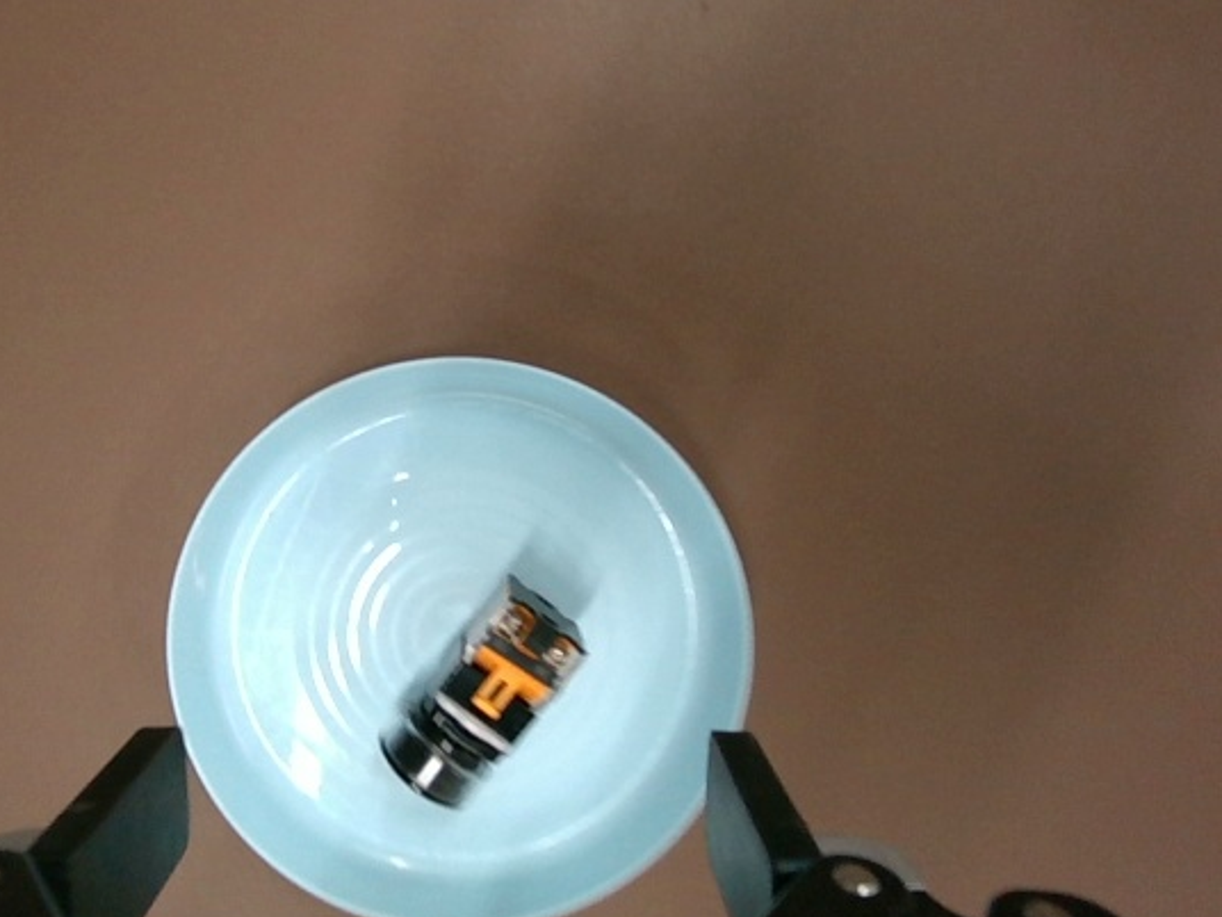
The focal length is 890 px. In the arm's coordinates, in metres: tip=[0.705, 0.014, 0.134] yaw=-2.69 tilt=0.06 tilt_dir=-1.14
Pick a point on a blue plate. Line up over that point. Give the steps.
Blue plate: at (258, 575)
Where the gripper would land: (470, 640)
Error right in the image ~ -0.070 m
Error up in the image ~ 0.017 m
Image right, in the arm's axes = (cos(yaw), sin(yaw)) = (cos(-2.69), sin(-2.69)) = (-0.900, -0.436)
Image up, in the arm's axes = (-sin(yaw), cos(yaw)) = (0.436, -0.900)
Move = error right * image right + error up * image up = -0.070 * (-0.900, -0.436) + 0.017 * (0.436, -0.900) = (0.070, 0.015) m
Target = tip + move = (0.705, 0.014) + (0.070, 0.015) = (0.775, 0.029) m
Length of the move = sqrt(0.070**2 + 0.015**2) = 0.072 m
Lined up before moving (within 0.02 m)? 0.072 >= 0.02, so no
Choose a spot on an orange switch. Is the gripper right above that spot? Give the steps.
Orange switch: at (486, 701)
Where the gripper would land: (470, 640)
Error right in the image ~ 0.004 m
Error up in the image ~ -0.017 m
Image right, in the arm's axes = (cos(yaw), sin(yaw)) = (cos(-2.69), sin(-2.69)) = (-0.900, -0.436)
Image up, in the arm's axes = (-sin(yaw), cos(yaw)) = (0.436, -0.900)
Move = error right * image right + error up * image up = 0.004 * (-0.900, -0.436) + (-0.017) * (0.436, -0.900) = (-0.011, 0.014) m
Target = tip + move = (0.705, 0.014) + (-0.011, 0.014) = (0.694, 0.028) m
Length of the move = sqrt((-0.011)**2 + 0.014**2) = 0.018 m
Lined up (within 0.02 m)? 0.018 < 0.02, so yes
